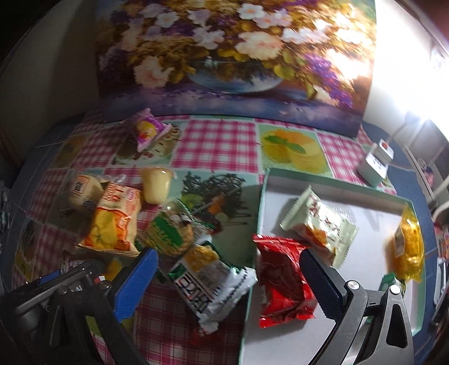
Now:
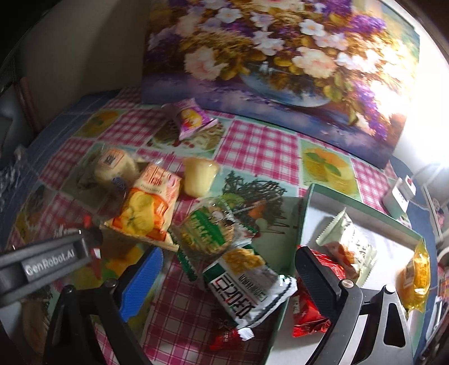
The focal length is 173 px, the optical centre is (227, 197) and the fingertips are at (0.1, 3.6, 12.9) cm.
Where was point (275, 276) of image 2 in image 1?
[227, 270]
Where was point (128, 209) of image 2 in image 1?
[95, 228]
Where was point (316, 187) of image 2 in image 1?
[274, 172]
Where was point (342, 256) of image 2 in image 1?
[311, 237]
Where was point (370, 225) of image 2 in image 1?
[345, 199]
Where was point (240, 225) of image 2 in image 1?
[199, 223]
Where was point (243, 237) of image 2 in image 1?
[204, 235]
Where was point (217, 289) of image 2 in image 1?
[180, 287]
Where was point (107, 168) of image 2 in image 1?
[77, 194]
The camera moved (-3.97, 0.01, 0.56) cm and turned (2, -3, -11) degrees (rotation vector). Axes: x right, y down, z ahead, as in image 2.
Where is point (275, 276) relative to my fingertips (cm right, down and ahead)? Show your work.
In image 1: (227, 270)
Lens distortion: too large to triangulate
Depth ≈ 11.5 cm
Right of the camera ≈ 3.5 cm
Down from the camera ≈ 5.9 cm
From the fingertips = (right, down, depth) - fingertips = (3.5, 5.9, 11.5) - (0.1, 3.6, 12.9) = (3.4, 2.3, -1.4) cm
Is that point where the fingertips would close? maybe
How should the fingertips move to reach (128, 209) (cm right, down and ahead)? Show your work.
In image 1: (95, 228)
Lens distortion: too large to triangulate
Depth ≈ 12.2 cm
Right of the camera ≈ -7.9 cm
Down from the camera ≈ 1.0 cm
From the fingertips = (right, down, depth) - fingertips = (-7.9, 1.0, 12.2) - (0.1, 3.6, 12.9) = (-8.0, -2.6, -0.7) cm
Is that point where the fingertips would close? no
